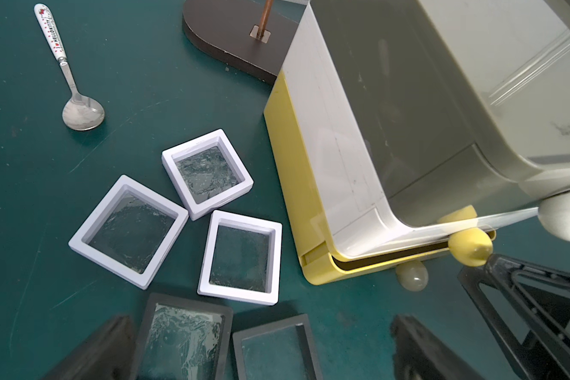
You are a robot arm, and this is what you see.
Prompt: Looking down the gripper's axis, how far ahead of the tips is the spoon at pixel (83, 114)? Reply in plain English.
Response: Approximately 21.0 cm.

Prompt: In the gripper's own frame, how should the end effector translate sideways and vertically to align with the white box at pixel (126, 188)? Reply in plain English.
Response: Move 12.5 cm left and 4.3 cm down.

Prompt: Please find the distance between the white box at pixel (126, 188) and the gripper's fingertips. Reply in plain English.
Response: I estimate 21.1 cm.

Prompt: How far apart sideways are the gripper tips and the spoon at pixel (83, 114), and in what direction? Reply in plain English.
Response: Estimate: 17.5 cm left.

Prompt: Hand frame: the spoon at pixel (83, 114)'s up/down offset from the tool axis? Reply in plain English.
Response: Estimate: 0.7 cm up.

